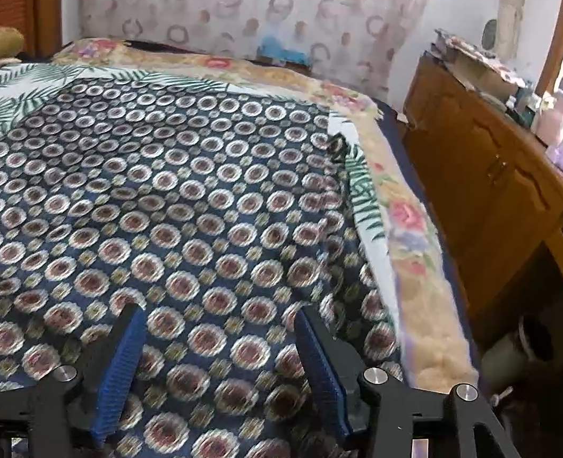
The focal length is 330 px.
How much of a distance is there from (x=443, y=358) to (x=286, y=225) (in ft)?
1.57

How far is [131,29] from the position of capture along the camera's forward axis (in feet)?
5.70

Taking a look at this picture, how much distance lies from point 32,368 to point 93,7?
2463 millimetres

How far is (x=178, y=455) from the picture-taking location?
0.304ft

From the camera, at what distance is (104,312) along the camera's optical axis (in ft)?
0.41

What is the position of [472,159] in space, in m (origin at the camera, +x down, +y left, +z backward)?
(-0.303, -0.885, -1.283)

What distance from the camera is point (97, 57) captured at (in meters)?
1.09

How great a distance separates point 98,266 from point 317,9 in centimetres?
209.5

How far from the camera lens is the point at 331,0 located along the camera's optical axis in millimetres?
1647

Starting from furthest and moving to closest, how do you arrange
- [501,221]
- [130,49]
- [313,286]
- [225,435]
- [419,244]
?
1. [130,49]
2. [501,221]
3. [419,244]
4. [313,286]
5. [225,435]

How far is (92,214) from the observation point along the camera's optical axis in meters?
0.17

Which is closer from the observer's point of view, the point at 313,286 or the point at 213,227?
the point at 313,286

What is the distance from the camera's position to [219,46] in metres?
1.86

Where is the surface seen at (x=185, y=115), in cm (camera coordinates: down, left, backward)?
(-9.4, 7.7, -24.9)

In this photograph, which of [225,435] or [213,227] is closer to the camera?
[225,435]

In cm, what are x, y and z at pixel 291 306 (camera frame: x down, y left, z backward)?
(3.5, -0.5, -14.9)

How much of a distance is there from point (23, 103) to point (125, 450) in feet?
1.20

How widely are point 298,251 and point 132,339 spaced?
9.8cm

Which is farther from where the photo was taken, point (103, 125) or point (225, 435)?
point (103, 125)

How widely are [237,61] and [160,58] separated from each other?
0.34 metres

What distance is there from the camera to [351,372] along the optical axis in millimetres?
84

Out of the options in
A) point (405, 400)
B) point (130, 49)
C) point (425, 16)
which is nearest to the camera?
point (405, 400)

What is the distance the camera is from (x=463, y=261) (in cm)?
126.8
